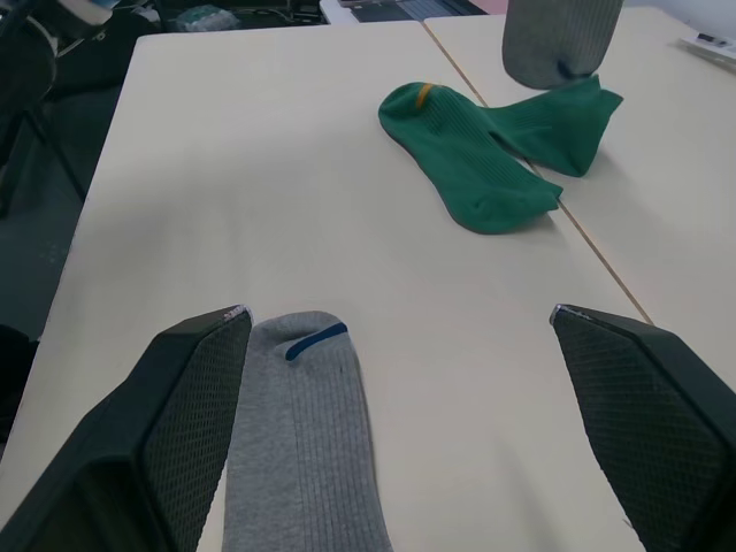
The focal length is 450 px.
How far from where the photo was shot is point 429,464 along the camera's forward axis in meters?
0.230

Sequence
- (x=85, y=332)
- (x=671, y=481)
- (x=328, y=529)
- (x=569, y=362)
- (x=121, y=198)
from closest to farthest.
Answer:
(x=671, y=481)
(x=569, y=362)
(x=328, y=529)
(x=85, y=332)
(x=121, y=198)

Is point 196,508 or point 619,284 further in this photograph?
point 619,284

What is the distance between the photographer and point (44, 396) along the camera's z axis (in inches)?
9.73

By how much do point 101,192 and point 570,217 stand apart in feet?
1.252

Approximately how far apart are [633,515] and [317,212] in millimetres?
305

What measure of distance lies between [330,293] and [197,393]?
23.1 cm

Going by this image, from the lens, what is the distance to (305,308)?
293mm

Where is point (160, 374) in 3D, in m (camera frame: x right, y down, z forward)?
(-0.031, 0.015, 0.066)

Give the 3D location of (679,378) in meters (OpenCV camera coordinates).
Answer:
(0.046, 0.016, 0.065)

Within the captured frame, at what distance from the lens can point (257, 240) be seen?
1.085 feet

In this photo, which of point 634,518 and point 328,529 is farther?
point 328,529

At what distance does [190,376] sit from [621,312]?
0.306 metres

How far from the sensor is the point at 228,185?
1.216ft

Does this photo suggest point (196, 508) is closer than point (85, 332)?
Yes

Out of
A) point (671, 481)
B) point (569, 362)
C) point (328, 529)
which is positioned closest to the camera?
point (671, 481)

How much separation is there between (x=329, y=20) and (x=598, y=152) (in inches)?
26.96

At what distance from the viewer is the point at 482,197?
13.97 inches

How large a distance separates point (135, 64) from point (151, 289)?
13.79 inches

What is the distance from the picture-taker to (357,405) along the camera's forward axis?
0.241 meters

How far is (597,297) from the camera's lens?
0.309m

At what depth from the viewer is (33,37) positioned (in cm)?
26.0

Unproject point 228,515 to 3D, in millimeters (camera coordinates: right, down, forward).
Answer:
(-65, 112, 206)
